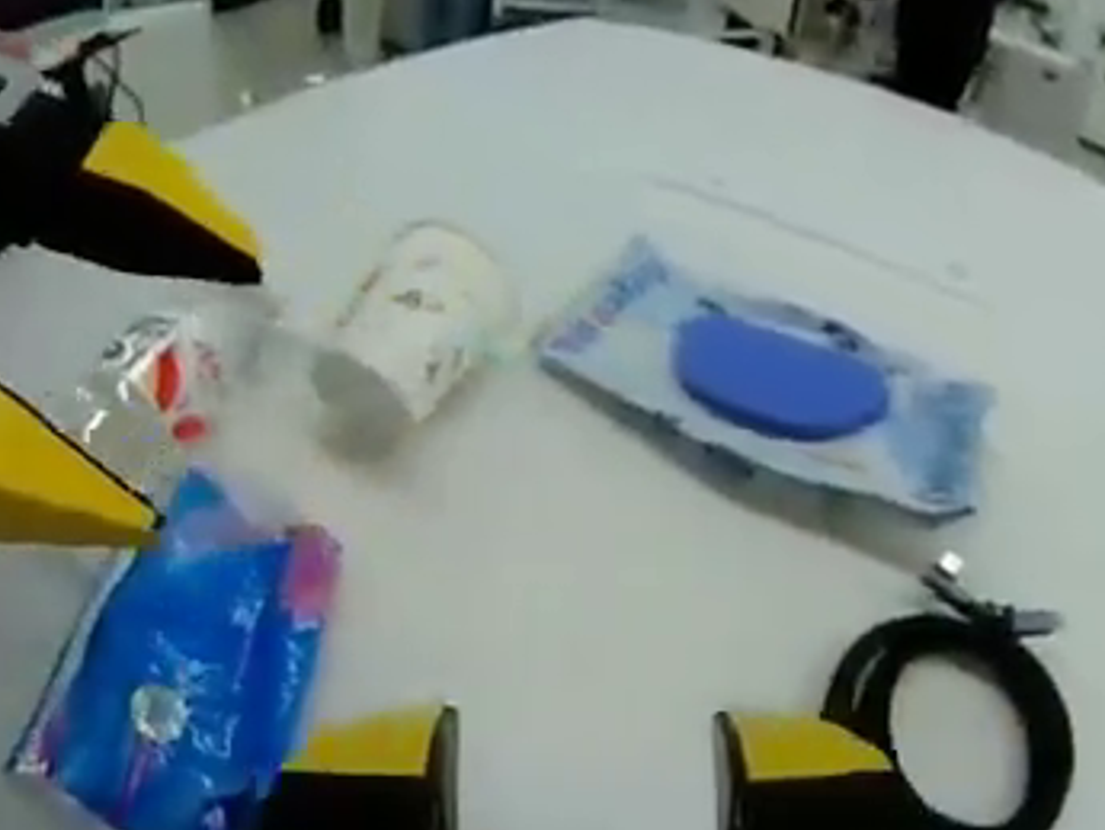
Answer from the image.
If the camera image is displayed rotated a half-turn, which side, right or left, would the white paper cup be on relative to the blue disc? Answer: right
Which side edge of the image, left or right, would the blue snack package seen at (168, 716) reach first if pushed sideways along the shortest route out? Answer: left
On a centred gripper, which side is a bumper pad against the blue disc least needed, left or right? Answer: left
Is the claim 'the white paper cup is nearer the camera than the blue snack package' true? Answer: no
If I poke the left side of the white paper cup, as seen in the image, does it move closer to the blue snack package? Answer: no
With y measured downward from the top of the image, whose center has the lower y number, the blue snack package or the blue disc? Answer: the blue disc
